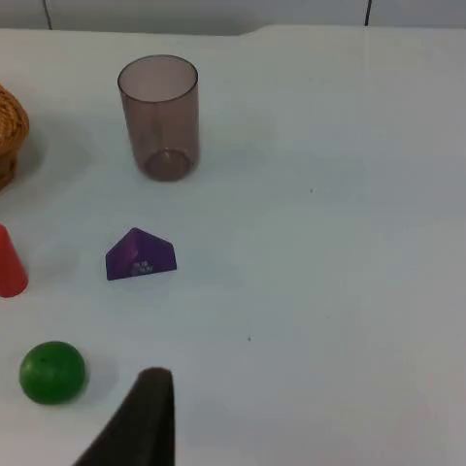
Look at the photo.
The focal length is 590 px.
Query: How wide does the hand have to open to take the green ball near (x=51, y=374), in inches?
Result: 1.7 in.
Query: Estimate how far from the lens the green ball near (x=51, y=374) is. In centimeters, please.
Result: 39.5 cm.
